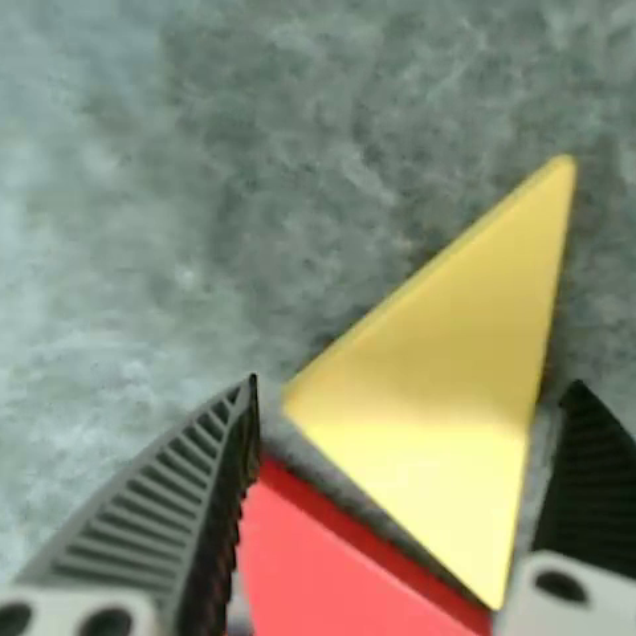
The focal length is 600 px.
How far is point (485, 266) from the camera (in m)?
0.109
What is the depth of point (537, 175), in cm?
11.0
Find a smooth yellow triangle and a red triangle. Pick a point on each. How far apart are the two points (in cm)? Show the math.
Smooth yellow triangle: pixel (419, 403), depth ≈ 11.9 cm
Red triangle: pixel (321, 577), depth ≈ 14.3 cm
Offset in the image plane ≈ 4.8 cm
Depth offset = 14.3 - 11.9 = 2.4 cm
Straight-line distance = √(offset in the image plane² + depth offset²) = √(4.8² + 2.4²) = 5.4 cm
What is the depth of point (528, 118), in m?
0.110
